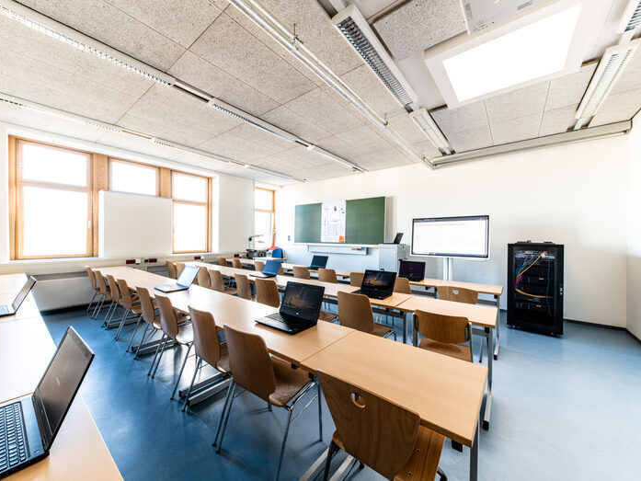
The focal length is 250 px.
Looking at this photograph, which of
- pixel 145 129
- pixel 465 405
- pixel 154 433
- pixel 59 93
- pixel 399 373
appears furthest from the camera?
pixel 145 129

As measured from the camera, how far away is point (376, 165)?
6.11 metres

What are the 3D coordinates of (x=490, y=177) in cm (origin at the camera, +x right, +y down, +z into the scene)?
(333, -123, 513)

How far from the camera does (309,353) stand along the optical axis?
1.51 metres

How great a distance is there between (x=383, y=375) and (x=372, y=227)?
542 centimetres

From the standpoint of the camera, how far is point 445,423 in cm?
97

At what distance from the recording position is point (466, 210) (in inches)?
212

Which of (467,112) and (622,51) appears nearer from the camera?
(622,51)

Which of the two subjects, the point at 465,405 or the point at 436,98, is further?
the point at 436,98

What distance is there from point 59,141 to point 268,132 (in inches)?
153

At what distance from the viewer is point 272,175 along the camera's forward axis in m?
7.07

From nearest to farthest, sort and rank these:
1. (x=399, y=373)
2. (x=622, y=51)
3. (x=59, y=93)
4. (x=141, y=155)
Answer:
(x=399, y=373) < (x=622, y=51) < (x=59, y=93) < (x=141, y=155)

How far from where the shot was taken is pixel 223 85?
2931 mm

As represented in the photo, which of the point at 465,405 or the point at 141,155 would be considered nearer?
the point at 465,405

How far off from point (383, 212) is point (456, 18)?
443 centimetres

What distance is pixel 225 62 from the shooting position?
254 cm

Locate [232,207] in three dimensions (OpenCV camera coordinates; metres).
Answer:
(-2.58, -0.96, 7.22)

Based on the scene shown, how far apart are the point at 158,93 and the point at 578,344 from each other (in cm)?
644

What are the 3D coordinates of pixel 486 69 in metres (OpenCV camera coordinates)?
(1.62, -1.68, 2.56)

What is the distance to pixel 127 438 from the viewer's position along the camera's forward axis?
5.76 feet

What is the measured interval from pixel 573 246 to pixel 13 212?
962 cm

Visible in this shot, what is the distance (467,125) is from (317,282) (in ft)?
11.2

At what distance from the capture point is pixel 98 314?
4.38 metres
